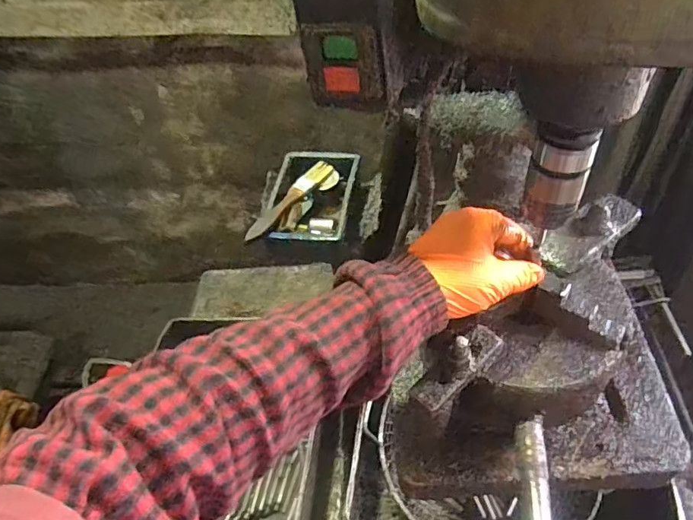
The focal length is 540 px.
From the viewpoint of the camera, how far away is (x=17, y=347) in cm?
127.1

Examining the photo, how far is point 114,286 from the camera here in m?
1.98

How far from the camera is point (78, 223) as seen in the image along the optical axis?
5.748 ft

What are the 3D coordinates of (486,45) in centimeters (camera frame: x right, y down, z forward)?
(6.3, -9.6, 23.8)

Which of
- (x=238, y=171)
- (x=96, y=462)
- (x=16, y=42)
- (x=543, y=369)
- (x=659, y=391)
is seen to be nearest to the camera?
(x=96, y=462)

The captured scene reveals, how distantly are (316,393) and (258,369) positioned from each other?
0.05m

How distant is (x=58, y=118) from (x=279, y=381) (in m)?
1.46

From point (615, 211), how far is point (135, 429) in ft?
1.59

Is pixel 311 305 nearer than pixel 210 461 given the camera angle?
No

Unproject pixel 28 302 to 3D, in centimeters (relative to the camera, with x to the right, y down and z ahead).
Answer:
(-106.7, 14.9, 194.4)

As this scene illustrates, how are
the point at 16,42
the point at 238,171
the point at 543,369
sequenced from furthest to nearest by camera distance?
the point at 238,171, the point at 16,42, the point at 543,369

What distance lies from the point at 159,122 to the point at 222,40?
1.052 feet

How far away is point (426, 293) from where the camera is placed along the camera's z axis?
384mm

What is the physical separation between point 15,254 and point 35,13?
2.776ft

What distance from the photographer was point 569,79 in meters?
0.30

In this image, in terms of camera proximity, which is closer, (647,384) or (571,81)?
(571,81)

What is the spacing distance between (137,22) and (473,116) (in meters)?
0.97

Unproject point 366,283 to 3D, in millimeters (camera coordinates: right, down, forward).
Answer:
(15, 17, 379)

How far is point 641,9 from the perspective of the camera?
0.681 feet

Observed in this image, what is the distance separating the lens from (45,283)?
1915mm

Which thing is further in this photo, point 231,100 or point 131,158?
point 131,158

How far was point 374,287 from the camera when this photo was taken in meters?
0.38

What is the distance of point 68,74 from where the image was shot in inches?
56.22
